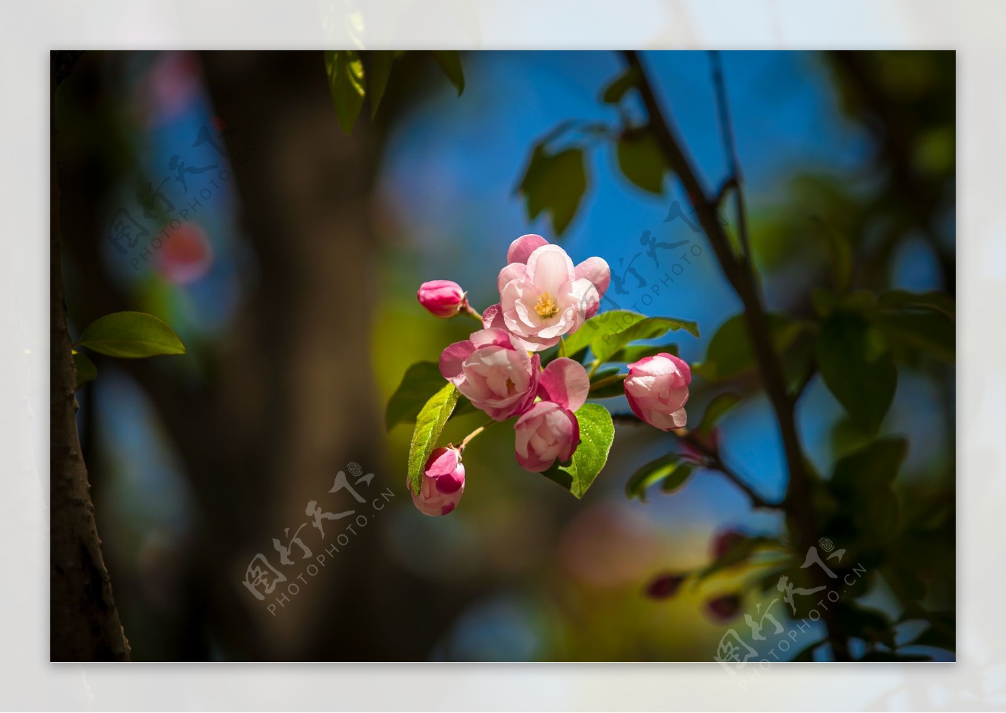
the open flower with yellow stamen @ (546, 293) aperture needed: 45 mm.
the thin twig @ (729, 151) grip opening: 4 mm.
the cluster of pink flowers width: 92 mm.
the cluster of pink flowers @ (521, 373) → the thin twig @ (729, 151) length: 138 mm.
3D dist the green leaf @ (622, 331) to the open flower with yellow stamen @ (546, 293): 33 mm.
